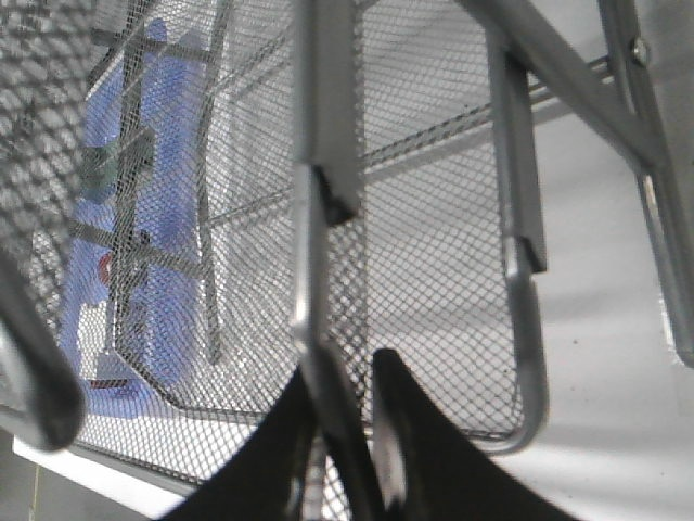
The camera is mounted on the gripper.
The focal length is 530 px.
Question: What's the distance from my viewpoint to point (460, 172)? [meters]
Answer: 0.221 m

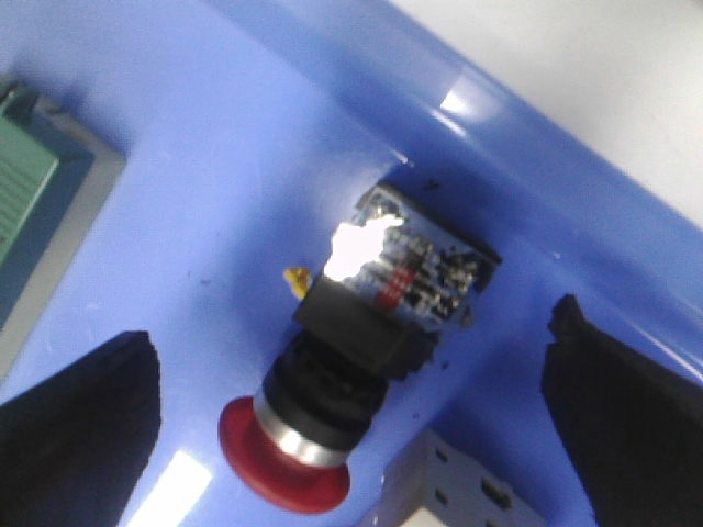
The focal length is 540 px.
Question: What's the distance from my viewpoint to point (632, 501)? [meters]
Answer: 0.081 m

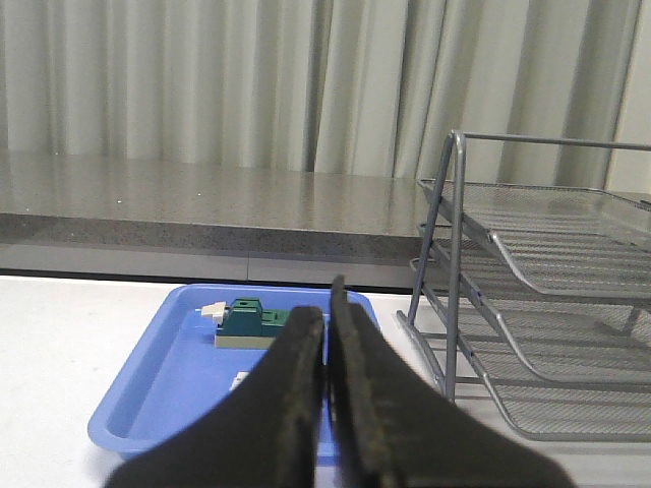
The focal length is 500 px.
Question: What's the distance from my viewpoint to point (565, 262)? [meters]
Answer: 0.467 m

